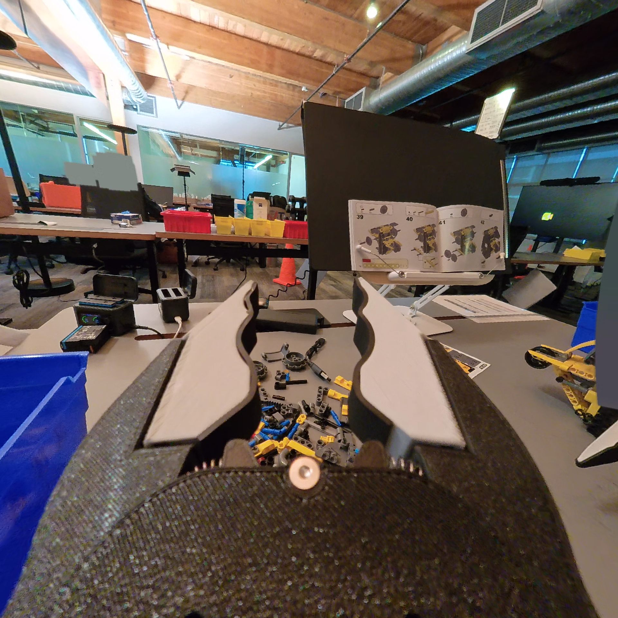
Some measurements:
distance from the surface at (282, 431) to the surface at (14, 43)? approx. 342 centimetres
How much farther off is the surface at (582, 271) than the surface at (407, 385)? approx. 437 centimetres
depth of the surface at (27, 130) approx. 449 centimetres
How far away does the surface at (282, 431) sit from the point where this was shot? approx. 28 centimetres
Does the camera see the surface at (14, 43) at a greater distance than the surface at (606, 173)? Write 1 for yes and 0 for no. 0
